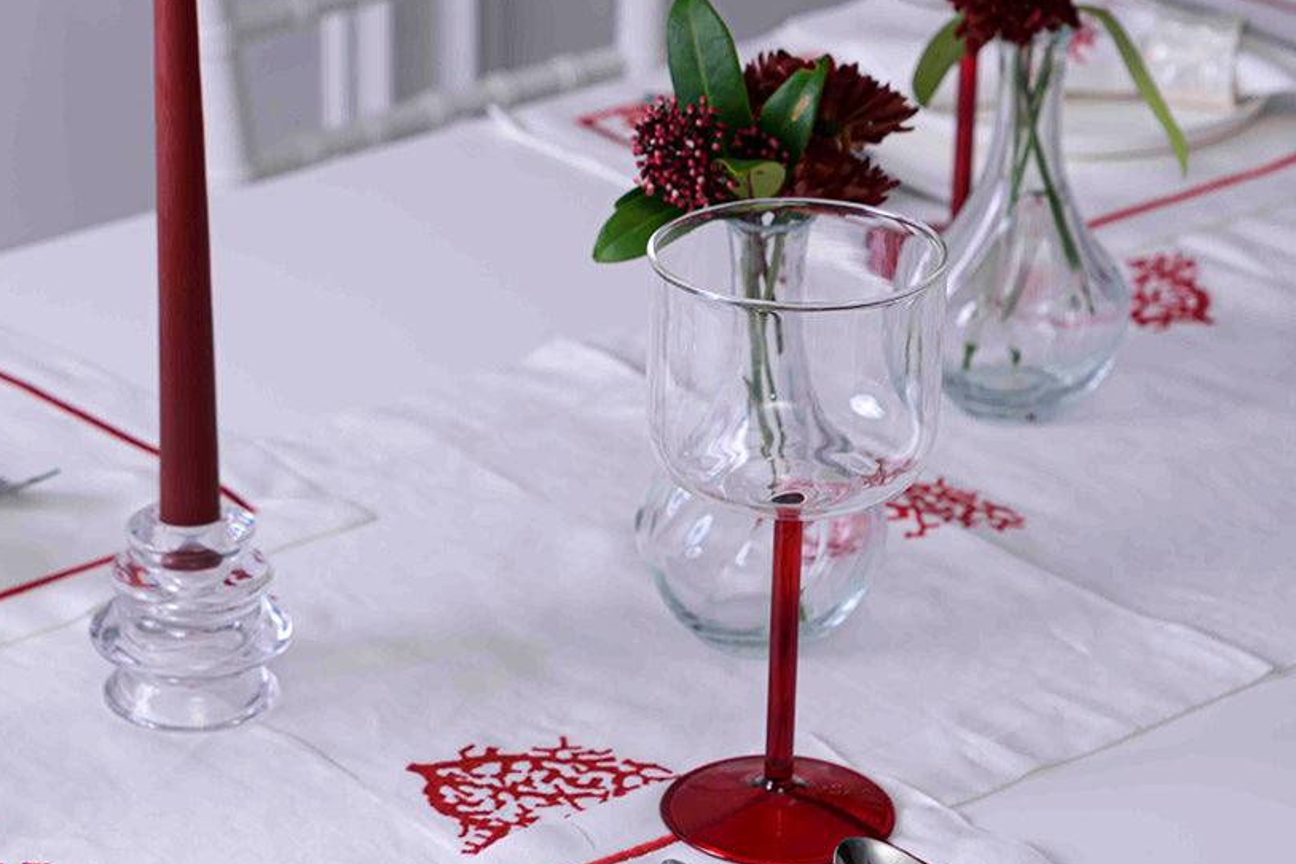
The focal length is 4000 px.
Lengthwise, the clear drinking glass at x=793, y=451 comes in at around 20 cm.
The physical width of the clear glass bud vase at x=1028, y=260 comes out to 6 cm.
Of the clear drinking glass at x=793, y=451 and the clear glass bud vase at x=1028, y=260, the shallower in depth is the clear drinking glass.
A gripper closing on the clear drinking glass at x=793, y=451 needs an opening of about 8 cm.
Taking depth into account, the clear drinking glass at x=793, y=451 and the clear glass bud vase at x=1028, y=260 are 30 cm apart.
